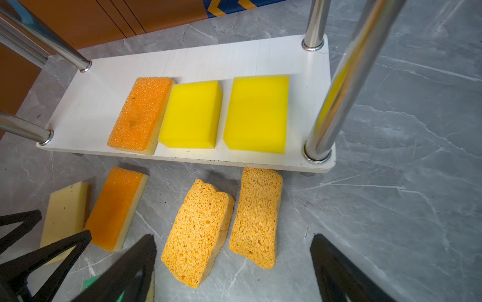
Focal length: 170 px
Input: To push the bright yellow sponge seen at x=255, y=130 toward the orange-topped sponge seen at x=134, y=133, should I put my hand on the right or left side of the bright yellow sponge seen at x=255, y=130, as seen from the camera?
Output: right
Input: Which way should the orange-topped sponge seen at x=134, y=133 slide to reach the farther side edge of the photo, left or right?
Output: right
